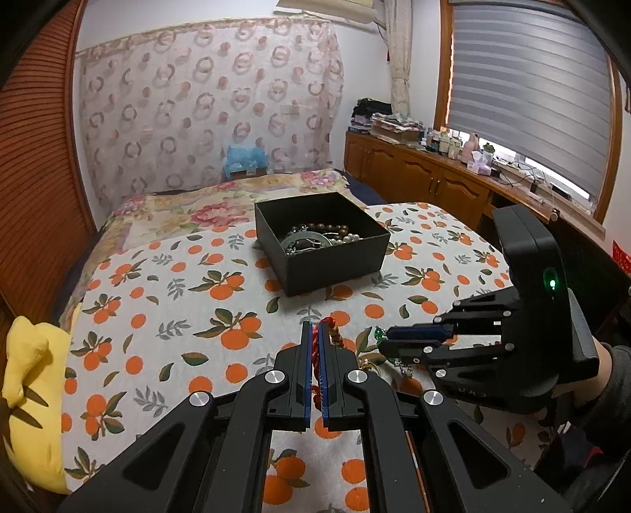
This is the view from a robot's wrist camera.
pixel (202, 144) vs pixel (154, 211) closest ... pixel (154, 211)
measured distance pixel (202, 144) to pixel (301, 87) ... 97 centimeters
camera depth of pixel (155, 156) ... 150 centimeters
3D distance between pixel (155, 156) and pixel (266, 142) ... 97 centimeters
pixel (154, 211) ↔ pixel (440, 94) distance ... 223 centimeters
